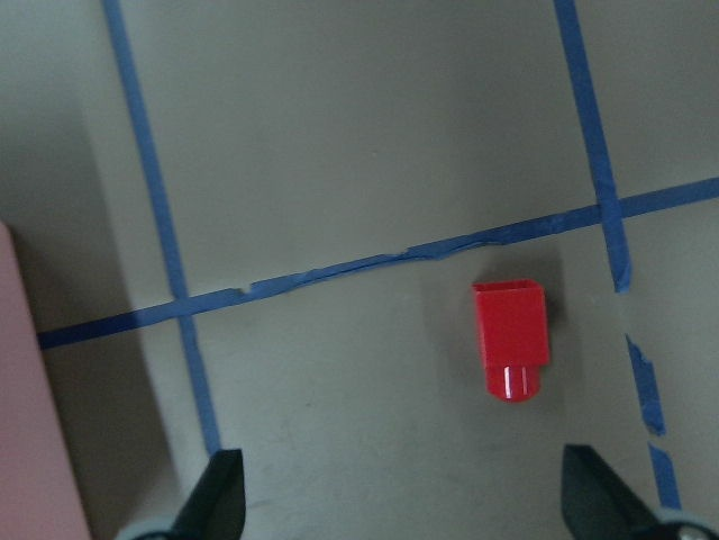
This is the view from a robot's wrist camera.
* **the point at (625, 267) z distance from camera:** 0.252 m
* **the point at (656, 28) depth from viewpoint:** 0.243 m
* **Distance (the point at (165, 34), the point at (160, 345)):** 0.164 m
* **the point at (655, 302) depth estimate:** 0.252 m
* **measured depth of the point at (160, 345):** 0.283 m
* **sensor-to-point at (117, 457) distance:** 0.290 m
